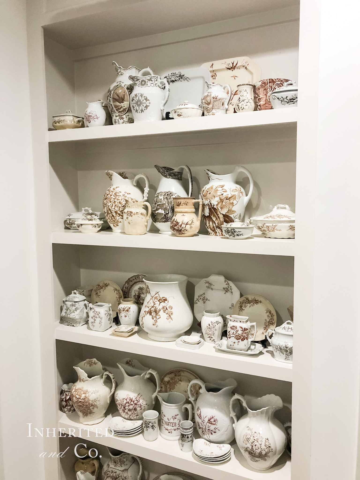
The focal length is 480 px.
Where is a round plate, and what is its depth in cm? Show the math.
Pixel: (256, 313)
Opposite edges: (241, 296), (272, 329)
Size in the image = sqrt((272 - 241)^2 + (329 - 296)^2) = 45 px
Physical size: about 21.3 cm
Distance = focal length * physical size / size in the image = 480 * 21.3 / 45 = 227.2 cm
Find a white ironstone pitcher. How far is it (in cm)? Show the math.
Pixel: (136, 390)
Opposite edges: (134, 419), (136, 360)
Size in the image = sqrt((136 - 134)^2 + (419 - 360)^2) = 59 px
Physical size: about 30.4 cm
Distance = focal length * physical size / size in the image = 480 * 30.4 / 59 = 247.3 cm
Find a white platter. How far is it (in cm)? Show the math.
Pixel: (234, 74)
Opposite edges: (201, 65), (260, 75)
Size in the image = sqrt((260 - 201)^2 + (75 - 65)^2) = 60 px
Physical size: about 28.4 cm
Distance = focal length * physical size / size in the image = 480 * 28.4 / 60 = 227.2 cm
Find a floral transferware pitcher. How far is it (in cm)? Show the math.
Pixel: (259, 430)
Opposite edges: (256, 399), (264, 469)
Size in the image = sqrt((264 - 256)^2 + (469 - 399)^2) = 70 px
Physical size: about 31.0 cm
Distance = focal length * physical size / size in the image = 480 * 31.0 / 70 = 212.6 cm
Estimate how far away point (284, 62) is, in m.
2.23
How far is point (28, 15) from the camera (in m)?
2.37
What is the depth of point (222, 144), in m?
2.39
